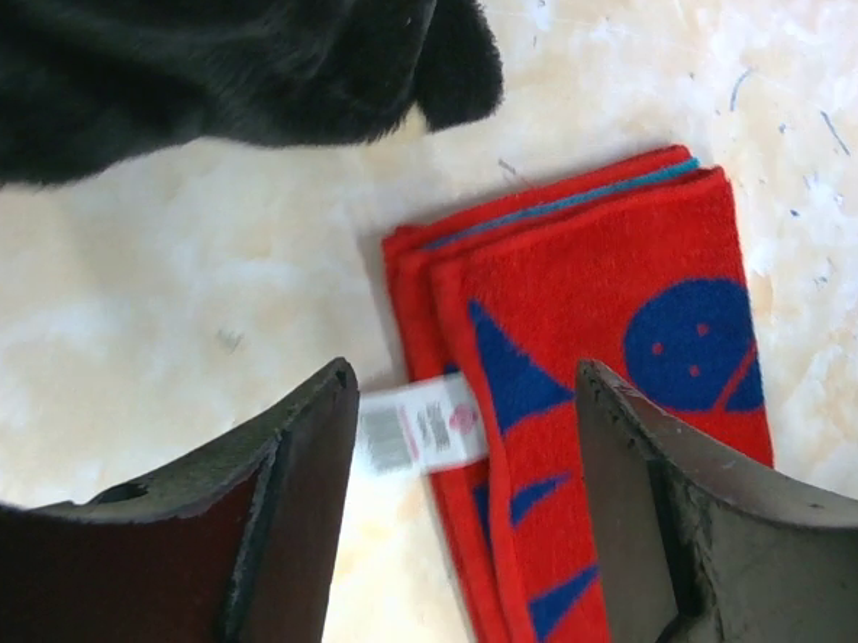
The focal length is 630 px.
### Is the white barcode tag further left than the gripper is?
yes

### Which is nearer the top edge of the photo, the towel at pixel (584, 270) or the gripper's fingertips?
The towel at pixel (584, 270) is closer to the top edge than the gripper's fingertips.

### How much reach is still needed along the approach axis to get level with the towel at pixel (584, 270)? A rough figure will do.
6 centimeters.

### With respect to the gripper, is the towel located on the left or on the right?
Going by the photo, right.

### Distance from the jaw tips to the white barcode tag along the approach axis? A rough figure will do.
2 centimeters ahead.

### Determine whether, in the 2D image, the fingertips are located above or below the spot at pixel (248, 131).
The fingertips appear below the spot at pixel (248, 131) in the 2D image.

